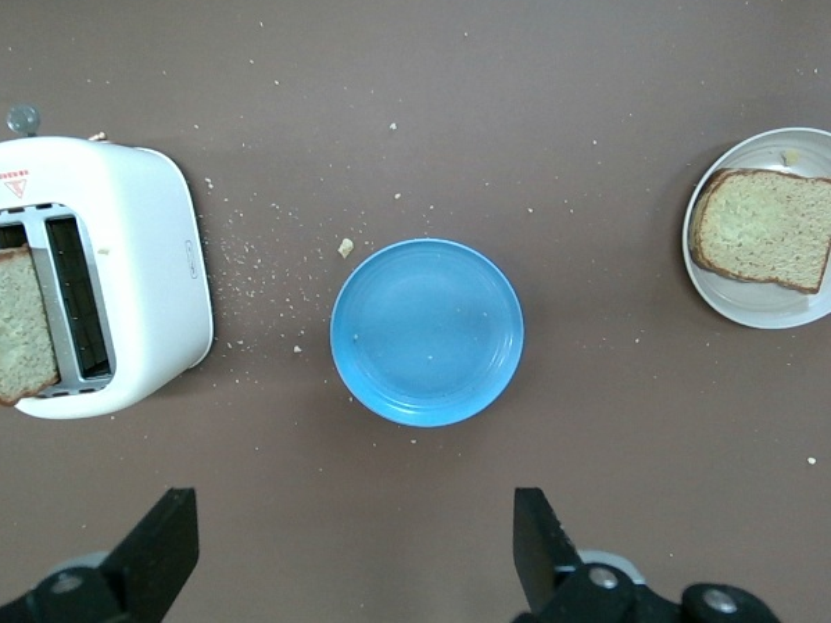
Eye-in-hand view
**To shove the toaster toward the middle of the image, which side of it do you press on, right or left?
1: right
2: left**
2

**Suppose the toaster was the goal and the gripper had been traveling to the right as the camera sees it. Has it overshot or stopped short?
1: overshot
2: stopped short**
1

